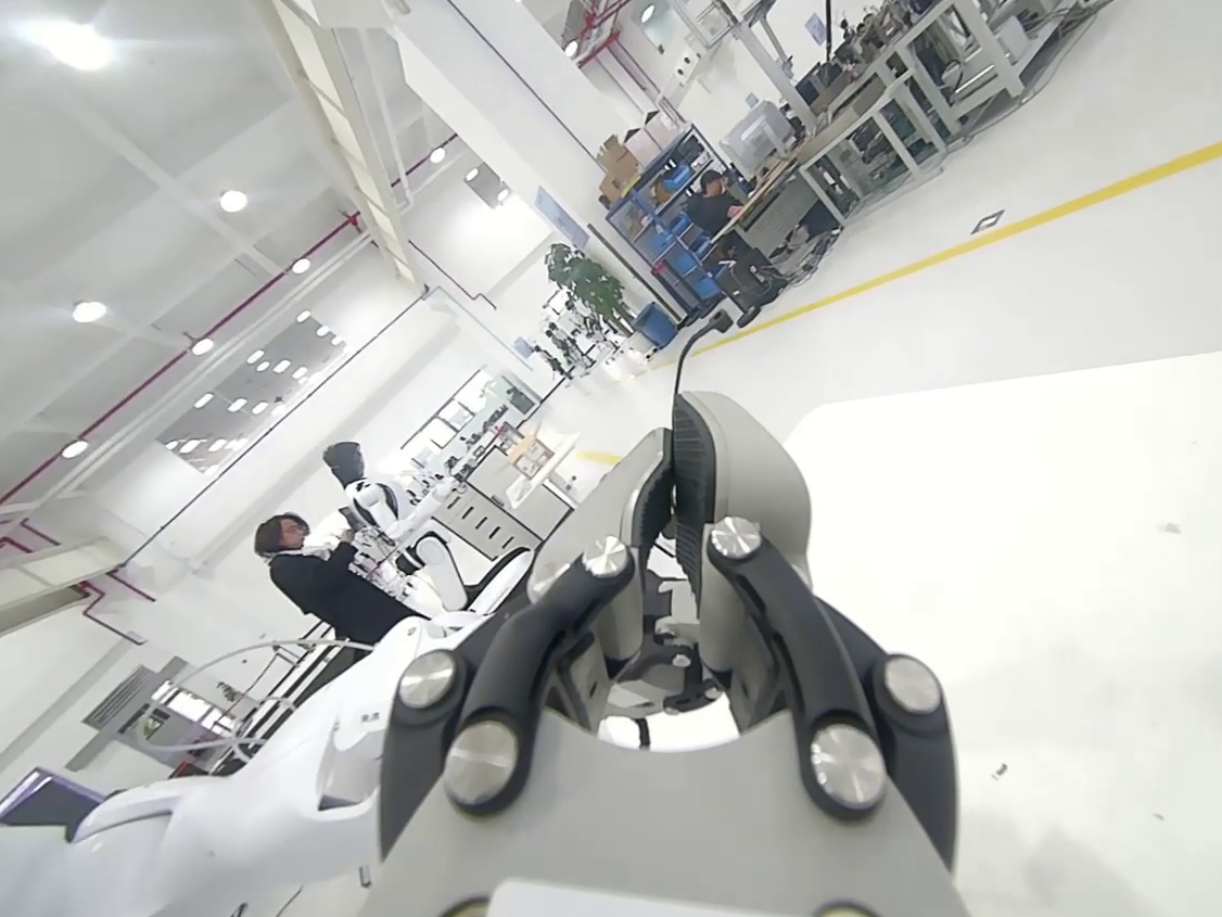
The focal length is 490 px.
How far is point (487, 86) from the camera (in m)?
4.17
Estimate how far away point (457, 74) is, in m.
4.09
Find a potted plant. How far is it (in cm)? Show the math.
Location: (574, 272)
Edges: (549, 249), (631, 320)
Apparent span = √((631 − 549)² + (320 − 249)²) = 108 px
Actual span ≈ 124.3 cm
Depth = focal length × actual span / apparent span = 490 × 124.3 / 108 = 564.0 cm
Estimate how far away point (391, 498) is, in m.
2.67
